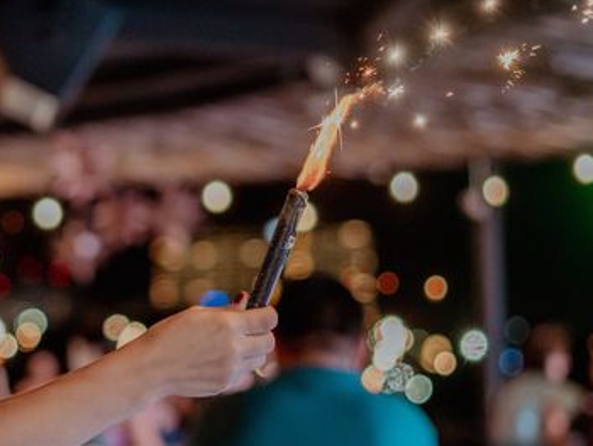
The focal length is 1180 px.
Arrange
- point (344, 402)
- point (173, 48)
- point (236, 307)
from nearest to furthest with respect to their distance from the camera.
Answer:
point (236, 307) → point (344, 402) → point (173, 48)

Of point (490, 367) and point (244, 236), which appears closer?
point (490, 367)

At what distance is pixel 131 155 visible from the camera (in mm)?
11412

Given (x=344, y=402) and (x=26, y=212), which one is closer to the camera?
(x=344, y=402)

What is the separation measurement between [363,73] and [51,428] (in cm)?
81

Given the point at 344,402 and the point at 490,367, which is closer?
the point at 344,402

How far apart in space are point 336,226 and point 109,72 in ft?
42.5

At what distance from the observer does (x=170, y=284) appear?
22466mm

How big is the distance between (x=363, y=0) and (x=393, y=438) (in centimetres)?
390

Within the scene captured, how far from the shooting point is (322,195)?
18750 millimetres

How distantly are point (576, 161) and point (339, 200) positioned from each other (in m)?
9.12

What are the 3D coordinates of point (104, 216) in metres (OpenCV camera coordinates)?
(-2.17, -0.08, 13.24)

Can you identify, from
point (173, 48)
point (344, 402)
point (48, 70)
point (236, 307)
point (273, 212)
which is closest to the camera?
point (236, 307)

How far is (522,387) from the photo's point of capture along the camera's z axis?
30.1 feet

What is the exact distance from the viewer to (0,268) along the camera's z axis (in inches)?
900

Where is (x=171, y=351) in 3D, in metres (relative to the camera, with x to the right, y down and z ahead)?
(-0.15, 0.16, 1.45)

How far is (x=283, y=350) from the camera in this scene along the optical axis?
9.97 feet

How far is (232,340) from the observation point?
4.85ft

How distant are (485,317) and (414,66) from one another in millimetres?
10418

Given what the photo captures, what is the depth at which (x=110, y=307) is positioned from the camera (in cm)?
2172

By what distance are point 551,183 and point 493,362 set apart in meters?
7.25

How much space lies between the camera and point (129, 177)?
13.1 metres

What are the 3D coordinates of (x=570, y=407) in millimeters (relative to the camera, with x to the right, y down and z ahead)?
(2082, 1410, 9115)
